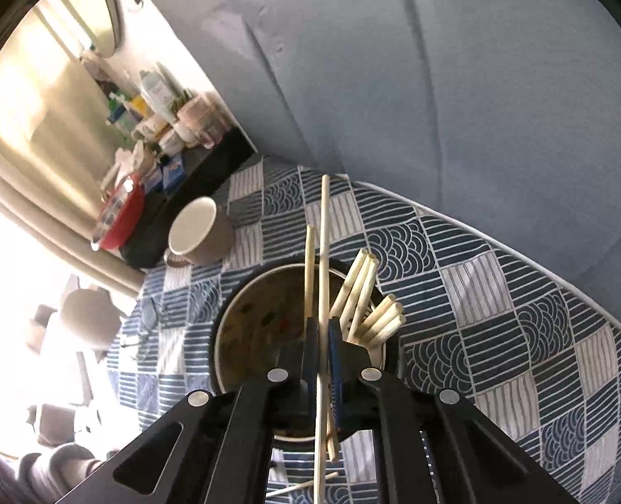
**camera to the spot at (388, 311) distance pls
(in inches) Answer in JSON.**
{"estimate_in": 3.9}

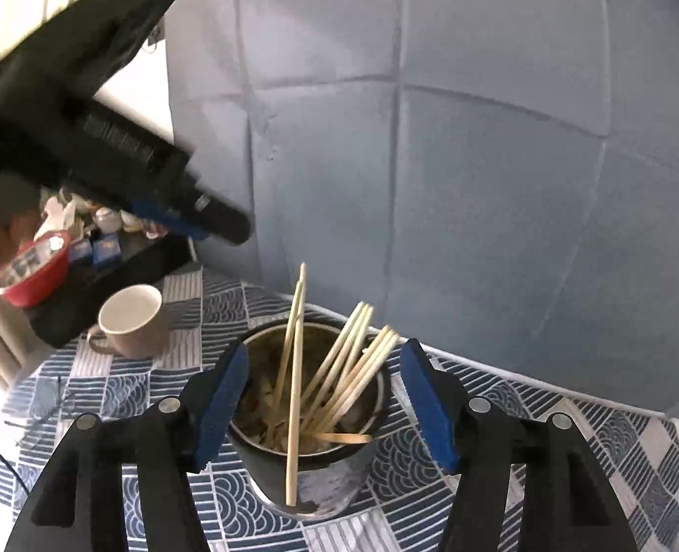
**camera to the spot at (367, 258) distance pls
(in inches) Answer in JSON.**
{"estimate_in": 14.7}

